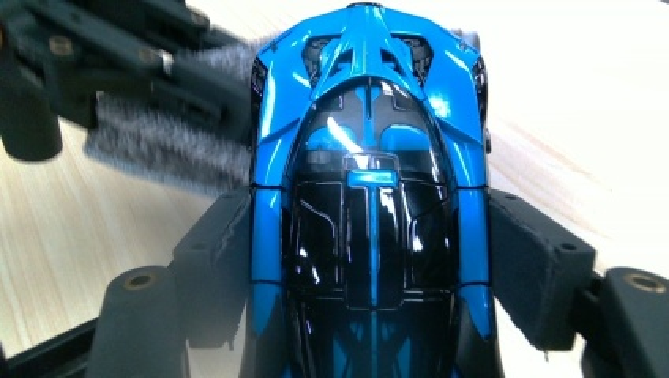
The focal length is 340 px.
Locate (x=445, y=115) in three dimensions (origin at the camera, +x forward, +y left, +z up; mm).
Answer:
(83, -27, 18)

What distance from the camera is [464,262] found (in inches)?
3.13

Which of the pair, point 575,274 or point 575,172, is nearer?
point 575,274

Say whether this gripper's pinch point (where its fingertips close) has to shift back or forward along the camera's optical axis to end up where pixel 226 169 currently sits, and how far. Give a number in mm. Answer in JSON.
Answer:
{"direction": "forward", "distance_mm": 21}

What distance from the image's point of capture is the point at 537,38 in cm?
27.8

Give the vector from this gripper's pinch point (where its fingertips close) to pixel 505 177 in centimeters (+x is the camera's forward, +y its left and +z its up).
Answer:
(10.6, -10.1, 1.4)

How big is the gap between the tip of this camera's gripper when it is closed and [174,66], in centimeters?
7.8

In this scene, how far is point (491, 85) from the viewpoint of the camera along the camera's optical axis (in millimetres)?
258

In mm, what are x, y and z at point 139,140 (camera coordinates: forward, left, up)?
(129, 74, 18)

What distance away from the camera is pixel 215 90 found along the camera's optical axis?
0.118 metres

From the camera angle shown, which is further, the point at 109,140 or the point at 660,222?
the point at 660,222

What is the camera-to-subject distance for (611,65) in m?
0.256

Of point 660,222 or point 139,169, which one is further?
point 660,222

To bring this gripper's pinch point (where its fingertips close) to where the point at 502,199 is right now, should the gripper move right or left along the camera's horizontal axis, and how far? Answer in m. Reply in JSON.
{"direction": "right", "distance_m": 0.033}

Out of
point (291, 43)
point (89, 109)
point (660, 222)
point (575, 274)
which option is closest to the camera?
point (575, 274)

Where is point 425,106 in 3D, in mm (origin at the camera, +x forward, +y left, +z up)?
(83, -22, 20)

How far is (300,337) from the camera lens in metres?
0.079

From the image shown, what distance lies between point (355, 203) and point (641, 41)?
0.322 metres

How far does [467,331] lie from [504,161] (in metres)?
0.176

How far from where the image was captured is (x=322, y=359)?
0.078 metres

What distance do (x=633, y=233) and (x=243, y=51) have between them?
0.748 feet

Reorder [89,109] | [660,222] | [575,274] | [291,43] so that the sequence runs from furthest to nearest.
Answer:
[660,222] → [89,109] → [291,43] → [575,274]

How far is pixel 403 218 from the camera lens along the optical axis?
78mm

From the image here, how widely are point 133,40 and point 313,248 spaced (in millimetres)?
93

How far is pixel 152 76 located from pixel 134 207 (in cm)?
15.3

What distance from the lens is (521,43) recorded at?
277 millimetres

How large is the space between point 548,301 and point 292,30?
0.087 meters
